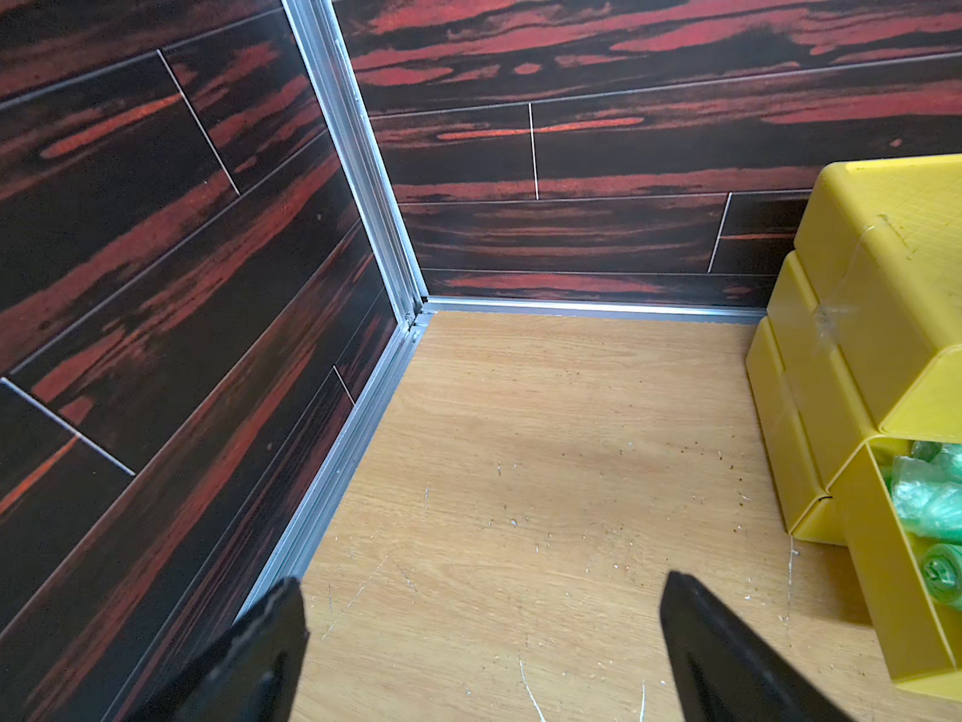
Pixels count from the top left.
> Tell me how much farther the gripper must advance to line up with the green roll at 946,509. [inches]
Around 4.9 inches to go.
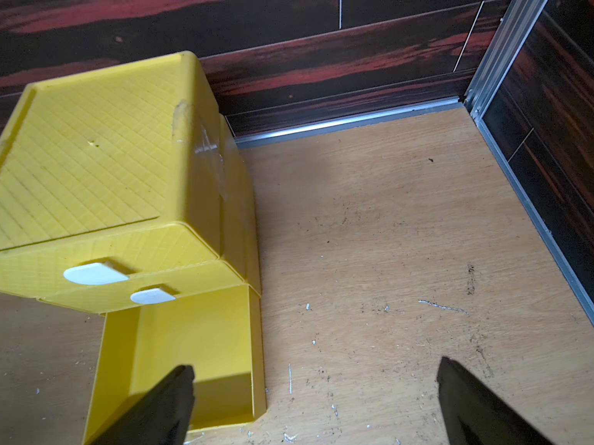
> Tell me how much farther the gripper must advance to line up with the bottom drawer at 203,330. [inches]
Around 8.1 inches to go.
